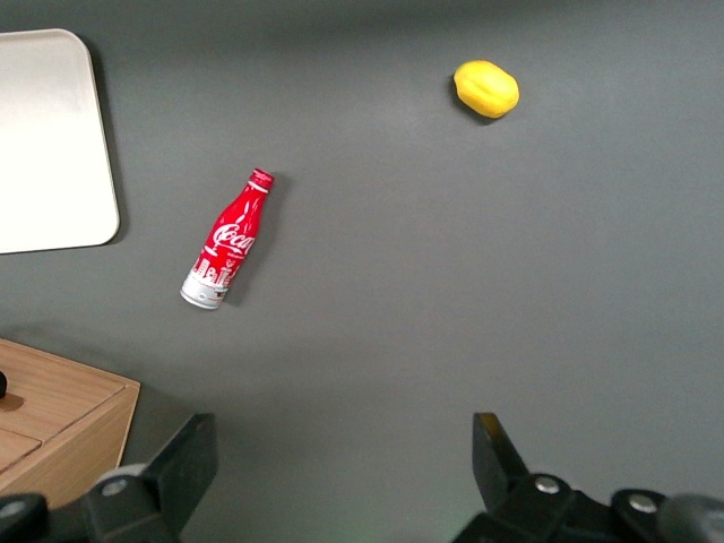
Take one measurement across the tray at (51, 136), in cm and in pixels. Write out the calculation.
Real span ≈ 27.4 cm
Edge pixels: (59, 29), (59, 248)
Span in the image = 248 − 29 = 219 px
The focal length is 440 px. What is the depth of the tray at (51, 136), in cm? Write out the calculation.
Distance = focal length × real span ÷ span in the image = 440 × 27.4 ÷ 219 = 55.1 cm
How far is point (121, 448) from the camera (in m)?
0.619
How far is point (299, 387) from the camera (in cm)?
61.4
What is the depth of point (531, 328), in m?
0.599
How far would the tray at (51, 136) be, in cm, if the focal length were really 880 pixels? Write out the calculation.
Distance = focal length × real span ÷ span in the image = 880 × 27.4 ÷ 219 = 110.1 cm
